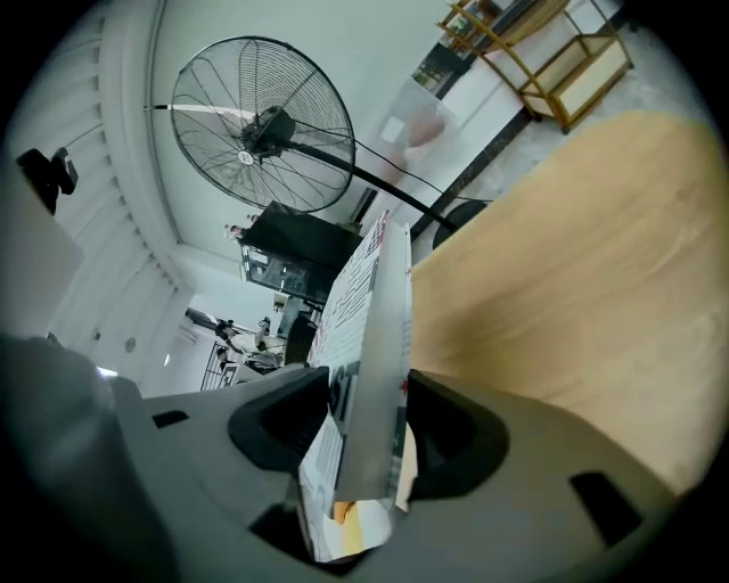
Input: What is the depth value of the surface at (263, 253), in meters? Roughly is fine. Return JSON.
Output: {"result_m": 0.73}
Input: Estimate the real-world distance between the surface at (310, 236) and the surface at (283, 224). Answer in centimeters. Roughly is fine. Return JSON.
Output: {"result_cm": 16}
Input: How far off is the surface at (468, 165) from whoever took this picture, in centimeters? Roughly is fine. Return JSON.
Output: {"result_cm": 74}
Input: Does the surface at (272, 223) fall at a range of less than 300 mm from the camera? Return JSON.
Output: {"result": false}
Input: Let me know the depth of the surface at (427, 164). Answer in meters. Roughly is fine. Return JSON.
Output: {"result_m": 0.77}
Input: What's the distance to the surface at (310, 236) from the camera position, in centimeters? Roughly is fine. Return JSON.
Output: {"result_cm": 90}
